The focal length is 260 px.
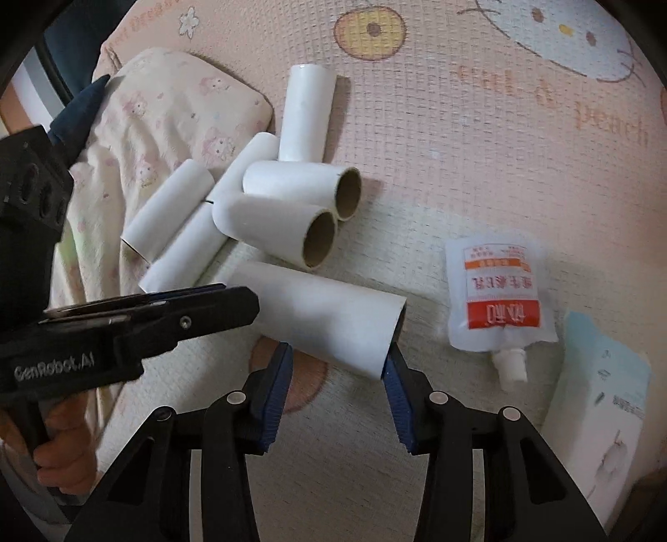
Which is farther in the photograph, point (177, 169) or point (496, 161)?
point (177, 169)

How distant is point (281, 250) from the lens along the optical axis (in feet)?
0.539

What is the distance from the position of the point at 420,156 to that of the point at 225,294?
18.1 cm

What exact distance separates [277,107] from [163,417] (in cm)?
30.8

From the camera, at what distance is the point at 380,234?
0.180 metres

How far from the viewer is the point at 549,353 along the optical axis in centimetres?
10.6

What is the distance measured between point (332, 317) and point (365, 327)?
0.65 inches

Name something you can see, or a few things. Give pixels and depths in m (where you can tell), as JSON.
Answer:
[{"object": "red label", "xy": [495, 305], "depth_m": 0.122}, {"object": "pale blue packet", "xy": [600, 416]}, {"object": "cream patterned cloth", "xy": [166, 116], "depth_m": 0.195}]

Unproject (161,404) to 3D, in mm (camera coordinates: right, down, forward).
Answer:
(-142, 101, 156)

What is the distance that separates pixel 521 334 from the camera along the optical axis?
11.0 cm

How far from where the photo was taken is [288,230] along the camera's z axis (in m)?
0.157

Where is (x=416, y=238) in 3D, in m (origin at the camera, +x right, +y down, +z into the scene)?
(0.056, -0.030, 0.170)

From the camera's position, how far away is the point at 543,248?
136mm

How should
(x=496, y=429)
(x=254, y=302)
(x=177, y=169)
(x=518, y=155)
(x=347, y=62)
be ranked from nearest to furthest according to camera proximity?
(x=496, y=429) < (x=254, y=302) < (x=518, y=155) < (x=347, y=62) < (x=177, y=169)

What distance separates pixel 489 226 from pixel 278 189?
0.523 feet

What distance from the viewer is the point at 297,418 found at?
0.435ft

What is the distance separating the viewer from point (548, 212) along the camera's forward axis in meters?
0.144

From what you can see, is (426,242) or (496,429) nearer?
(496,429)
